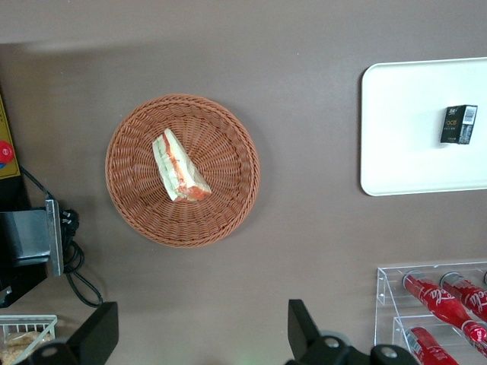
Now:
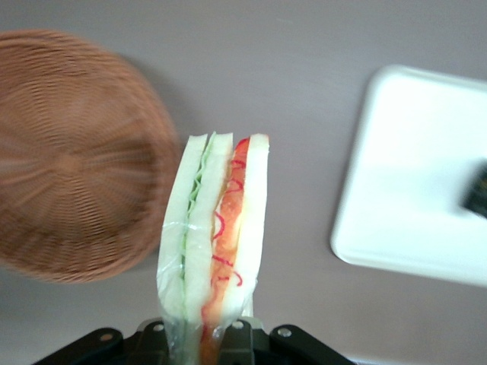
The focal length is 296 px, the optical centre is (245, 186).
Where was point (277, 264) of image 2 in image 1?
[328, 207]
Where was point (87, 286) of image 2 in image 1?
[207, 250]
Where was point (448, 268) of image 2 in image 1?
[444, 185]
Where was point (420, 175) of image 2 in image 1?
[408, 127]
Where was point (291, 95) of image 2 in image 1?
[314, 96]
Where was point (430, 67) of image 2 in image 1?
[396, 59]
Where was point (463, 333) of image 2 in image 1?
[467, 229]
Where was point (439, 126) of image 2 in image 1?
[412, 93]
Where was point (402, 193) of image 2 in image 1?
[399, 141]
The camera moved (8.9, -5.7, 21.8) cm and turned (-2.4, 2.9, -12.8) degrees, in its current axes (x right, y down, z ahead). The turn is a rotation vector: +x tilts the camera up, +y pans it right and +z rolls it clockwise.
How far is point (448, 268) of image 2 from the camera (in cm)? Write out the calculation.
Same point in image 1: (444, 185)
Lens distortion: small
With the camera's turn undone = (444, 185) rotated by (2.4, -2.9, 12.8) degrees = (420, 214)
Shift in y = 214 - 268 = -54 px
Pixels from centre = 214 - 186 = 28 px
Depth = (focal length · move down - pixels from centre · move ahead) / shift = (296 · (-5.7) - 28 · 21.8) / (-54) = (-1687.2 - 610.4) / (-54) = -2297.6 / (-54) = 42.5 cm
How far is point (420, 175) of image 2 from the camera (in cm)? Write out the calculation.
Same point in image 1: (408, 127)
Lens distortion: small
With the camera's turn undone = (408, 127) rotated by (2.4, -2.9, 12.8) degrees = (400, 151)
Shift in y = 151 - 175 = -24 px
Pixels from centre = 151 - 186 = -35 px
Depth = (focal length · move down - pixels from centre · move ahead) / shift = (296 · (-5.7) - (-35) · 21.8) / (-24) = (-1687.2 - (-763)) / (-24) = -924.2 / (-24) = 38.5 cm
